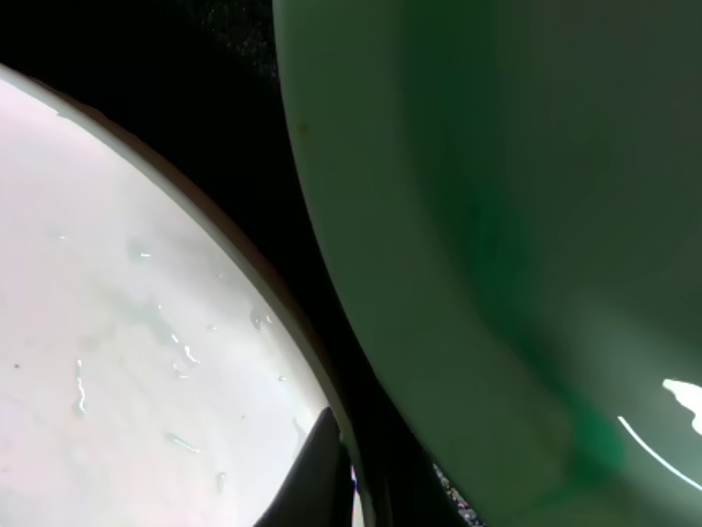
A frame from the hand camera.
camera range to point (396, 91): 3 in
lens-to-mint plate at (605, 177) distance: 3 in
point (394, 257) z-depth: 3 in
point (321, 31) camera distance: 3 in
